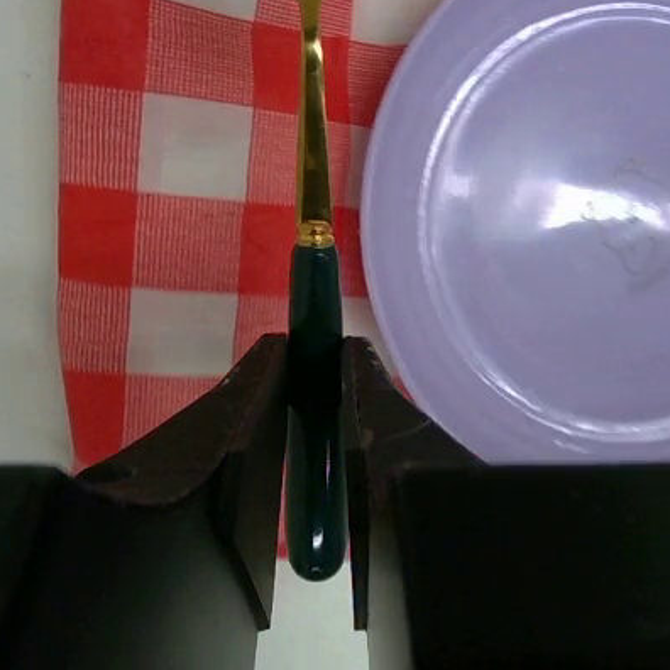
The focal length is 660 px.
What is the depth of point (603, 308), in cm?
22.9
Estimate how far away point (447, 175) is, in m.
0.22
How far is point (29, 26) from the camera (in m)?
0.21
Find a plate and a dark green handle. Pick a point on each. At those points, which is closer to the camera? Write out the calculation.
Plate: at (628, 171), depth ≈ 22.7 cm
Dark green handle: at (317, 516), depth ≈ 14.3 cm
Compare the depths: 14.3 < 22.7
Answer: dark green handle
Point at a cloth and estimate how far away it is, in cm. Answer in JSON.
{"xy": [181, 26], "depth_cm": 18.4}
